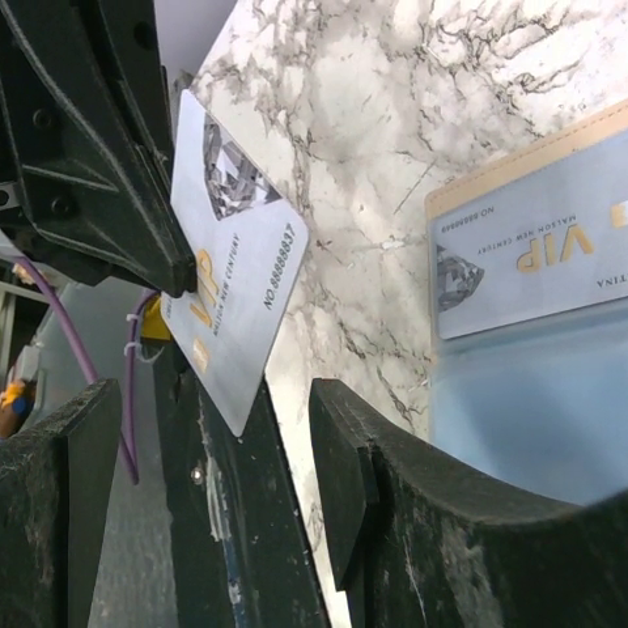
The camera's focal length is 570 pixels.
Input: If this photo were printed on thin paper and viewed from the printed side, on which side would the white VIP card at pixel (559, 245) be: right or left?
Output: right
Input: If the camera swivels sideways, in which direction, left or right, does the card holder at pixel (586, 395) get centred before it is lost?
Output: right
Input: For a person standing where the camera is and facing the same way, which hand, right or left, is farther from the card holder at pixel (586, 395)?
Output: left
